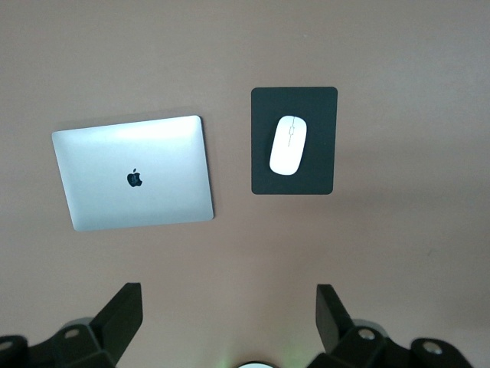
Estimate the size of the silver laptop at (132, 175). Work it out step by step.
Physical size ~ 30.5 cm
Edge pixels: (63, 183), (207, 167)
Apparent size = sqrt((207 - 63)**2 + (183 - 167)**2) = 145 px
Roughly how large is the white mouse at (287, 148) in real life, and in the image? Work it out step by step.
Physical size ~ 11.0 cm
Edge pixels: (282, 174), (294, 117)
Apparent size = sqrt((294 - 282)**2 + (174 - 117)**2) = 58 px
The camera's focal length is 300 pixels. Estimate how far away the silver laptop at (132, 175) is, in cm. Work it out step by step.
Distance = focal length * physical size / apparent size = 300 * 30.5 / 145 = 63.1 cm
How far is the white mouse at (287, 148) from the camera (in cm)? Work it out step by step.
Distance = focal length * physical size / apparent size = 300 * 11.0 / 58 = 56.9 cm
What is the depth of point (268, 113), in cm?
57.3
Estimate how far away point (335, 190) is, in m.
0.601
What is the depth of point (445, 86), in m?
0.552
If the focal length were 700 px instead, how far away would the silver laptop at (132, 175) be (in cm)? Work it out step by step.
Distance = focal length * physical size / apparent size = 700 * 30.5 / 145 = 147.2 cm
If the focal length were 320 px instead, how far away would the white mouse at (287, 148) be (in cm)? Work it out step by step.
Distance = focal length * physical size / apparent size = 320 * 11.0 / 58 = 60.7 cm
